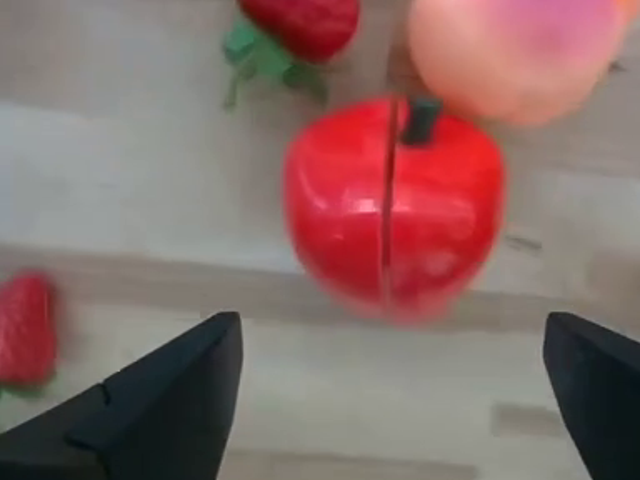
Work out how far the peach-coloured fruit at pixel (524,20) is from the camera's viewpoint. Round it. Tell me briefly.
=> 12 cm from the camera.
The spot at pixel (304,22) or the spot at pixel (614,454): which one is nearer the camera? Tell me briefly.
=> the spot at pixel (614,454)
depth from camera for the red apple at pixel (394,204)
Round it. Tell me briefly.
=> Close to 13 cm.
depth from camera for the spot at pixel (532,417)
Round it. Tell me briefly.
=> About 20 cm.
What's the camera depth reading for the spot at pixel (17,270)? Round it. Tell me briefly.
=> About 19 cm.
